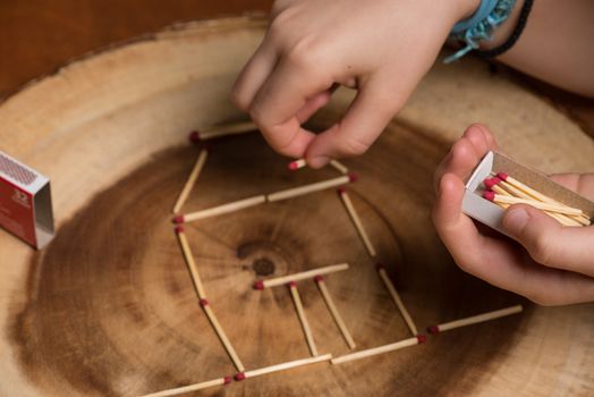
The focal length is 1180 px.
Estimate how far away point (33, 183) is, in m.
0.503
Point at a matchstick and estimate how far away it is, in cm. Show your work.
Position in the image: (532, 203)
Edge pixels: (483, 194), (583, 212)
Apparent size = sqrt((583 - 483)^2 + (212 - 194)^2) = 102 px
Real size ≈ 4.1 cm
Depth = focal length * real size / apparent size = 1180 * 4.1 / 102 = 47.4 cm
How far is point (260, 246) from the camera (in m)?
0.539
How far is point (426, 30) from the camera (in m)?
0.521
